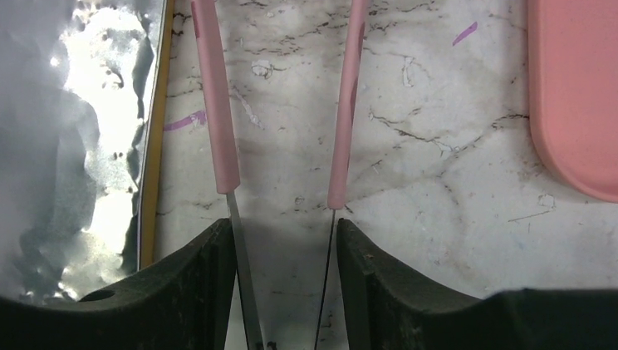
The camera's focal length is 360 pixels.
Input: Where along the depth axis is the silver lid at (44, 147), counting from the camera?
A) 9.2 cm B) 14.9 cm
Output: B) 14.9 cm
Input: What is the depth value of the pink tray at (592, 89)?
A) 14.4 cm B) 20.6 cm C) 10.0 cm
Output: A) 14.4 cm
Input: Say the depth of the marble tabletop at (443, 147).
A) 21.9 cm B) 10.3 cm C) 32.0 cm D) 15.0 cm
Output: D) 15.0 cm
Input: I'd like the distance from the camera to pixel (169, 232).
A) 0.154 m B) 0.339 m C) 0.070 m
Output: A) 0.154 m
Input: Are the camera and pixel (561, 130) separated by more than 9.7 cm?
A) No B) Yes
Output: B) Yes
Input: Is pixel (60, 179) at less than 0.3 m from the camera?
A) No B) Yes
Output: B) Yes
